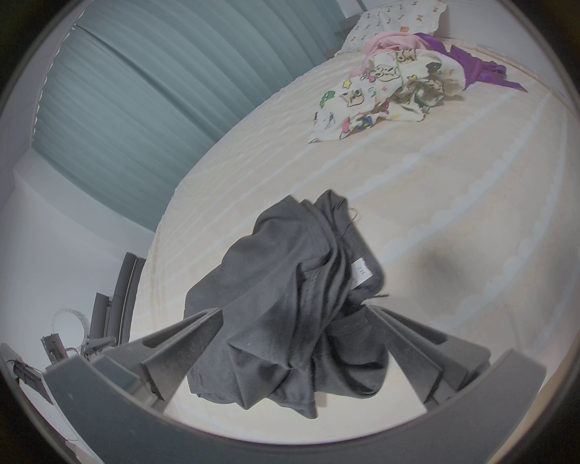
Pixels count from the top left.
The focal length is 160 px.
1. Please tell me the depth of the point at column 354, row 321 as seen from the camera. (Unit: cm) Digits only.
10.7
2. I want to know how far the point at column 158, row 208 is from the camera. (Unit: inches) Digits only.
64.9
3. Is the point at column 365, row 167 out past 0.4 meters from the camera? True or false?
False.
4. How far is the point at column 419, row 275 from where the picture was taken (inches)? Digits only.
4.1
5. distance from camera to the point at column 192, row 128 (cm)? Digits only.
111.5
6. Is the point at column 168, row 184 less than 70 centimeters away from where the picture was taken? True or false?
False.
